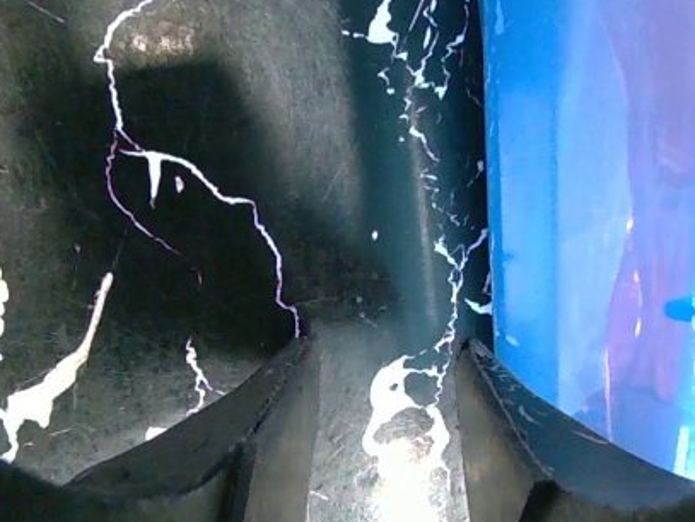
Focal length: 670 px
Along the optical axis, what's the offset from the spot at pixel (29,340) to the spot at pixel (337,372)? Reply in plain English.
Answer:
Approximately 0.031 m.
Camera-to-spot at pixel (156,197) range? Reply in plain English.
Answer:
Close to 0.127 m.
Report the depth value at the spot at pixel (296,144). Reply in plain English.
Answer:
Depth: 0.134 m.
Estimate the distance from the camera to the spot at pixel (420,63). Reply in plain English.
Answer:
The camera is 0.139 m from the spot at pixel (420,63).
Distance of the spot at pixel (226,60) from the lens? Reply in plain English.
Answer:
It's about 0.123 m away.
How much distance separates the camera from the spot at pixel (204,302)? Reply in plain English.
Answer:
Its depth is about 0.139 m.
What is the direct line distance between the spot at pixel (29,340) and the spot at pixel (296,144)? Reply in plain English.
Answer:
Roughly 0.062 m in a straight line.
Not the pixel distance, the real one: how far is the spot at pixel (420,63) from the spot at pixel (156,197)? Reply in plain English.
Answer:
About 0.060 m, straight-line.
